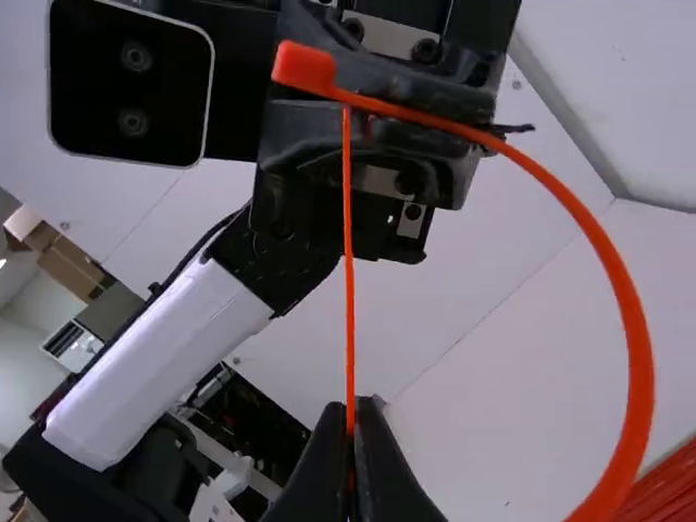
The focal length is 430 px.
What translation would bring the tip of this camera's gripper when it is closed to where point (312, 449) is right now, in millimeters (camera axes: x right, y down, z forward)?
(-7, -5, -25)

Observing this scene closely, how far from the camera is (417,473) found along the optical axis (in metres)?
0.706

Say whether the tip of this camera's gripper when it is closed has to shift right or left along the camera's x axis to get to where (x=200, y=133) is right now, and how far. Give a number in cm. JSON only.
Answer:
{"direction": "left", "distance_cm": 4.8}

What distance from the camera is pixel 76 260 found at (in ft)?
8.152

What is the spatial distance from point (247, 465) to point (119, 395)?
100.7 centimetres

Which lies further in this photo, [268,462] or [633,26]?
[268,462]

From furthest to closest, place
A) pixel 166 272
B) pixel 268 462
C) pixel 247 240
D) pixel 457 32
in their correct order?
pixel 268 462 > pixel 166 272 > pixel 247 240 > pixel 457 32

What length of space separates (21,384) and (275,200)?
5.831 meters

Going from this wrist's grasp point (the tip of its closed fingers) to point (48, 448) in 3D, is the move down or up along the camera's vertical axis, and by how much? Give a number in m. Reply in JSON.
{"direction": "down", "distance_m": 0.084}

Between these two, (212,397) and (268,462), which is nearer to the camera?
(212,397)

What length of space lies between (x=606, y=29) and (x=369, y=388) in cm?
72.3

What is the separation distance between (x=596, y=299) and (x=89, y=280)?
104.59 inches

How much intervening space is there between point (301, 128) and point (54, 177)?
0.800m

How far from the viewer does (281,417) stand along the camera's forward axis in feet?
6.174

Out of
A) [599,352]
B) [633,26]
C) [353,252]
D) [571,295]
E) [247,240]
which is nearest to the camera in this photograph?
[353,252]

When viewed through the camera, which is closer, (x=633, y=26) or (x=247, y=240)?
(x=247, y=240)

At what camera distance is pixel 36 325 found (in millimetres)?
4880

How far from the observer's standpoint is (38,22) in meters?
0.652

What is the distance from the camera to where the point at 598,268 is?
732 mm

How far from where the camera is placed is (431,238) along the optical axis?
0.812 m

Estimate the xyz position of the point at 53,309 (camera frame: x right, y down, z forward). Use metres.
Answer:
(-3.390, 0.496, 4.844)

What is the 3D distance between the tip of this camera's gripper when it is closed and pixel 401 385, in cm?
83.6

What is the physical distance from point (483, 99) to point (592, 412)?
0.616 m

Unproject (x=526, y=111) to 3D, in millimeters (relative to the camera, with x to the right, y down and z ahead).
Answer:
(320, -279, 765)

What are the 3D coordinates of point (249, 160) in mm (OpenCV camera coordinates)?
(-38, -40, 162)

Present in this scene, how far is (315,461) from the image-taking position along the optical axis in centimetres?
6.6

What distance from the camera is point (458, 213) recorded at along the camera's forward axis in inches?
31.59
